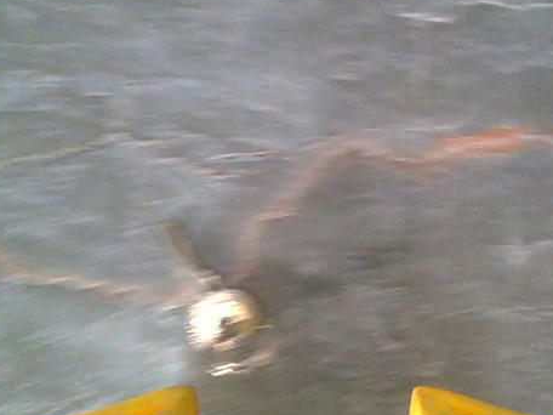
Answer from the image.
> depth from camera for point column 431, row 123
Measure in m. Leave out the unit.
0.106
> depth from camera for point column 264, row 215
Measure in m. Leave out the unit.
0.112
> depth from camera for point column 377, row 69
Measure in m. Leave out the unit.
0.108
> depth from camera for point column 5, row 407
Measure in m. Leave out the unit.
0.122
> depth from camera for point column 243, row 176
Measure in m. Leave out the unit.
0.113
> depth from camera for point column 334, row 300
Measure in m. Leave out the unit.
0.108
